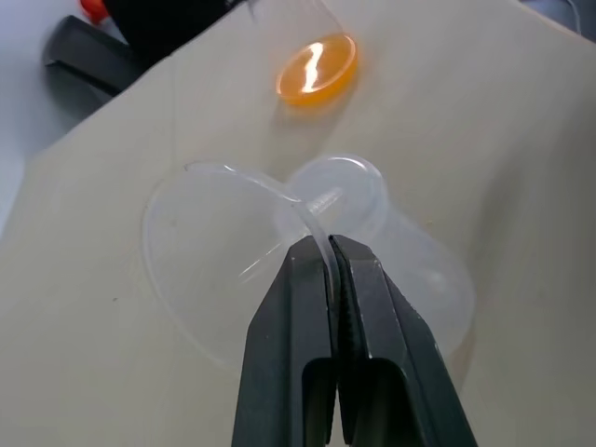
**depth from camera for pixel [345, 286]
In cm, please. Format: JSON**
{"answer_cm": 7.2}

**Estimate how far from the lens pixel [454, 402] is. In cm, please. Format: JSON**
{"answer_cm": 5.6}

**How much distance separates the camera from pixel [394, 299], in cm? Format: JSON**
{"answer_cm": 6.8}

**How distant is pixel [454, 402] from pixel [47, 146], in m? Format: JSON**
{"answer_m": 1.047}

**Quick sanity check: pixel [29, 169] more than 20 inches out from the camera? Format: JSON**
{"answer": true}

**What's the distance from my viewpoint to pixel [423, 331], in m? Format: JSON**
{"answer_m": 0.063}

